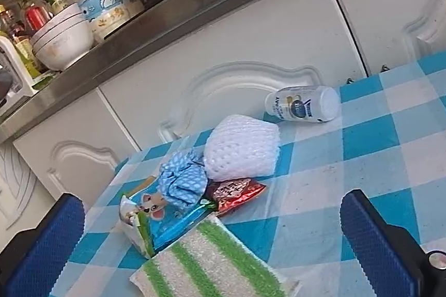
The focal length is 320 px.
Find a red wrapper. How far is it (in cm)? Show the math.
Pixel: (236, 194)
Opposite edges: (214, 201), (256, 181)
Span in the image = sqrt((256 - 214)^2 + (201 - 181)^2) = 47 px
True span ≈ 4.4 cm
Distance from the camera = focal length * true span / span in the image = 320 * 4.4 / 47 = 30.0 cm
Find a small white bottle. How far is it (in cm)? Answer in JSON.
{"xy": [302, 105], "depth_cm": 34.6}
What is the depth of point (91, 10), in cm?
65.4
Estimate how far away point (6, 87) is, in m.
0.607
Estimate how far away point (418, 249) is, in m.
0.069
